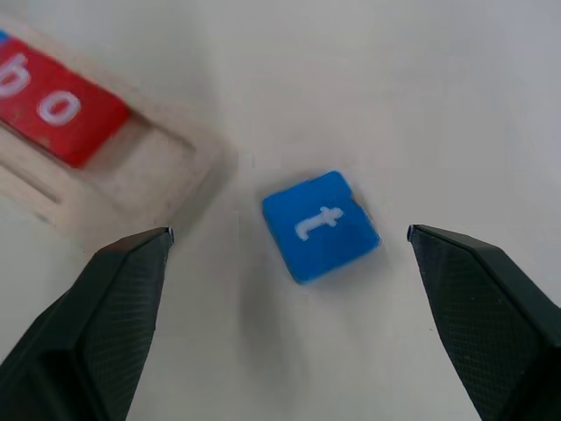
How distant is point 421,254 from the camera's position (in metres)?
0.098

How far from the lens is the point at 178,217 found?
139mm

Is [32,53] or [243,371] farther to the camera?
[32,53]

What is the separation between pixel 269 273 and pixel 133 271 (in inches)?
2.56

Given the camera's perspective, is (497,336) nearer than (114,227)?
Yes

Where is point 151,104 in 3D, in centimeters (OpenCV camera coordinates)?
(-5.6, -4.8, 15.7)

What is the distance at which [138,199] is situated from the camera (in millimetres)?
138

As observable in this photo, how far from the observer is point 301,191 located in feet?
0.437

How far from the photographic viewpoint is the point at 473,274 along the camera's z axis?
7.1 cm

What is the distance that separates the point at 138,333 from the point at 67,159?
0.318 feet

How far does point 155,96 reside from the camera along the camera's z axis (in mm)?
158

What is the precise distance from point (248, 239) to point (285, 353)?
0.145 feet

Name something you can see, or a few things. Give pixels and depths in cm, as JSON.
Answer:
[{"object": "wooden tray", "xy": [131, 189], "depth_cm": 14.0}]

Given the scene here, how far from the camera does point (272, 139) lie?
0.153 meters

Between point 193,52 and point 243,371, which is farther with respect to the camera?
point 193,52

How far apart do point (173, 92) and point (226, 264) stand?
3.32 inches

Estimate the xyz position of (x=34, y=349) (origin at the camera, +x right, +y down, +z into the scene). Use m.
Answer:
(-0.039, 0.022, 0.056)

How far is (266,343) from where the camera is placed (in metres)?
0.122
